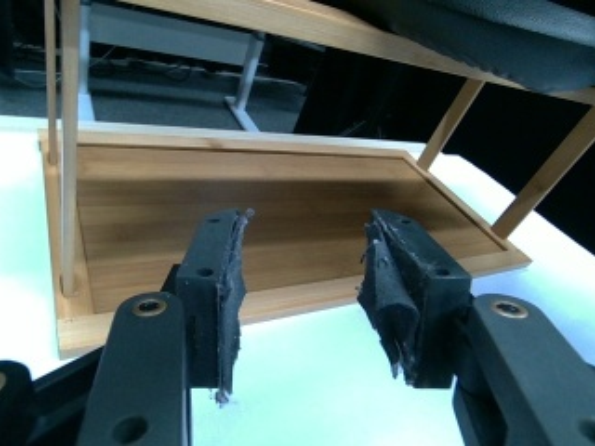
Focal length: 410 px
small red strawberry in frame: no
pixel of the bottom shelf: (x=287, y=203)
